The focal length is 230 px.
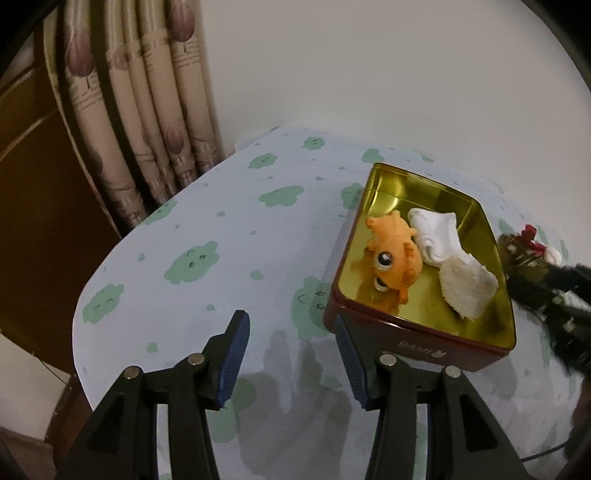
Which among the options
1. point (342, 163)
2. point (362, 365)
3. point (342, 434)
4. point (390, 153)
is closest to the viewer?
point (362, 365)

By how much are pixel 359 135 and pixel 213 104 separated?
457 mm

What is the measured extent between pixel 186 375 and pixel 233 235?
203mm

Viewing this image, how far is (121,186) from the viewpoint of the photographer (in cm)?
44.3

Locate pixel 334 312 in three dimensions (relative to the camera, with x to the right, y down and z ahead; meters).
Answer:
(0.030, 0.041, 0.156)

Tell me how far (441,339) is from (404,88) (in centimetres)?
47.8

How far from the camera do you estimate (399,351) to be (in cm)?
15.9

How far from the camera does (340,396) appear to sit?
141mm

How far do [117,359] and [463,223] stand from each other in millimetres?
469

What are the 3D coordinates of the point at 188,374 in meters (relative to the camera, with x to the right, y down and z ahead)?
(-0.036, 0.042, 0.065)

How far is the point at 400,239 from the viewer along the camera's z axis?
0.178 m

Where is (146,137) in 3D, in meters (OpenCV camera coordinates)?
(-0.390, -0.312, 0.455)

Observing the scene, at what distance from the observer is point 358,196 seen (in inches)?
12.32

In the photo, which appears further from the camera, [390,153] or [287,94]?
[287,94]

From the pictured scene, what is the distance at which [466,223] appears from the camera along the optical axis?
269mm

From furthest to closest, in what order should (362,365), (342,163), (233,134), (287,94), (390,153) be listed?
(233,134), (287,94), (390,153), (342,163), (362,365)

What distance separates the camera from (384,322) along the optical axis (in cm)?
13.8

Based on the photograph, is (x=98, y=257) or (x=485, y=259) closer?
(x=485, y=259)

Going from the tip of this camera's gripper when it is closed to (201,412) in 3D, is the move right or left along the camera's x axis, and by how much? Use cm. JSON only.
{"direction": "left", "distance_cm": 2.7}

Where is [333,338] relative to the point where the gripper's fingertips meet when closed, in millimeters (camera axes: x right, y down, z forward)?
(34, 33, 43)

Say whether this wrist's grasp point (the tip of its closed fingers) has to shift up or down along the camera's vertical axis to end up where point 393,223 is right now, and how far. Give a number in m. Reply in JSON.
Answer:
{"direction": "up", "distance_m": 0.064}

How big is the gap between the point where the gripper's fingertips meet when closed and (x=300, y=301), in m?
0.069

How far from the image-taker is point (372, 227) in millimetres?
212

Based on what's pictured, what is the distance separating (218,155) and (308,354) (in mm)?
748

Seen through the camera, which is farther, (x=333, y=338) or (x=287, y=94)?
(x=287, y=94)

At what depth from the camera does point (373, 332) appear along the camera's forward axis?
0.152 meters

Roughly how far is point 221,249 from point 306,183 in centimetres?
17.1
